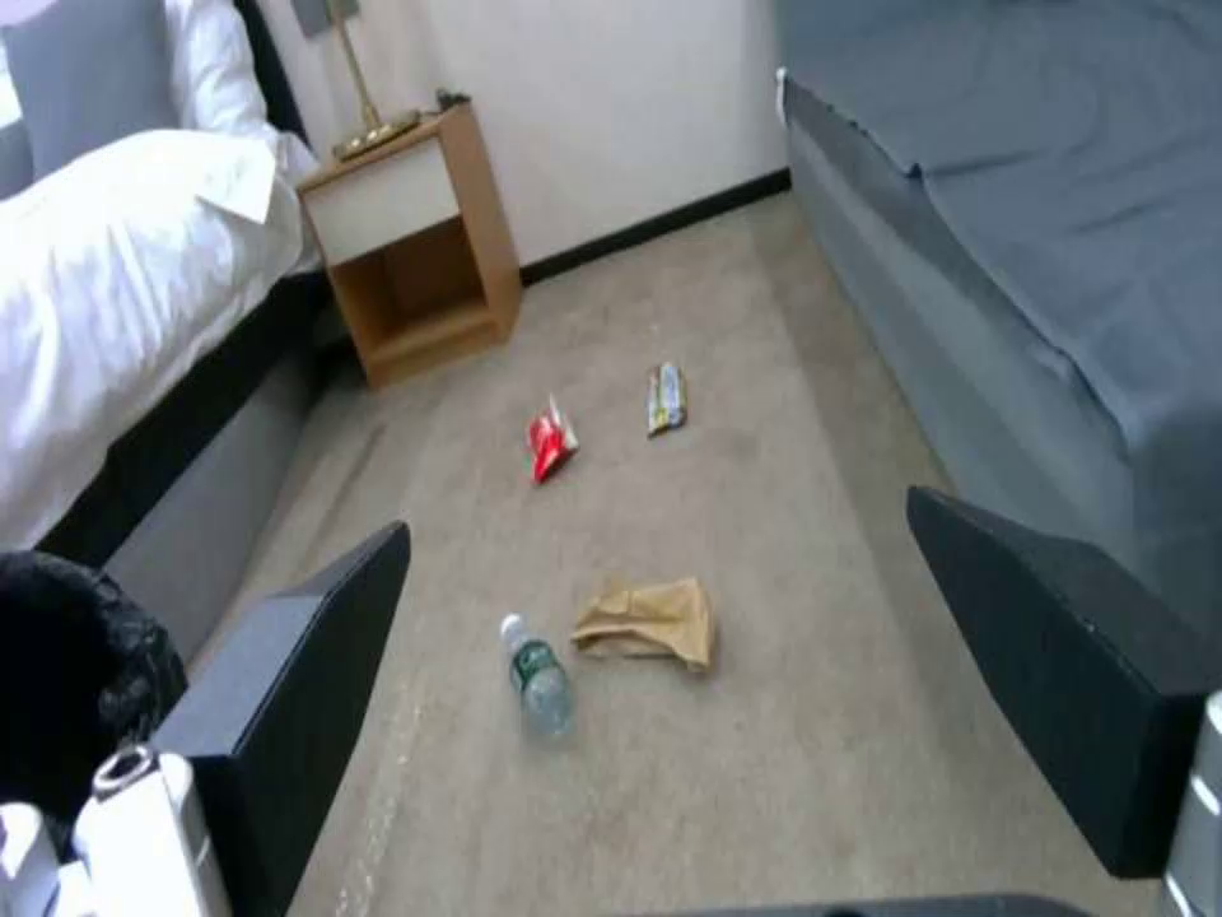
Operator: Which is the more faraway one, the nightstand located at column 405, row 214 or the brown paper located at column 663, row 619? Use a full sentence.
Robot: Ranking the nightstand located at column 405, row 214 and the brown paper located at column 663, row 619 by depth, the farther comes out as the nightstand.
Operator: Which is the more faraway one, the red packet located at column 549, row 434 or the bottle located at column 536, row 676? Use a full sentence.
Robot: Ranking the red packet located at column 549, row 434 and the bottle located at column 536, row 676 by depth, the farther comes out as the red packet.
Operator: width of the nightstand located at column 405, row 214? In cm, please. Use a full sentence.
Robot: The real-world width of the nightstand located at column 405, row 214 is close to 48.0cm.
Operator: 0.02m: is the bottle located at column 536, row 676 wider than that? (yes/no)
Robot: yes
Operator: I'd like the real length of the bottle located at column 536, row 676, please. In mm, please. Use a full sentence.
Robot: At full length, the bottle located at column 536, row 676 measures close to 154mm.
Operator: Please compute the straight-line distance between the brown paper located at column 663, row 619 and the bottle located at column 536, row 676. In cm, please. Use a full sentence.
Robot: The brown paper located at column 663, row 619 and the bottle located at column 536, row 676 sit about 15.6cm from each other.
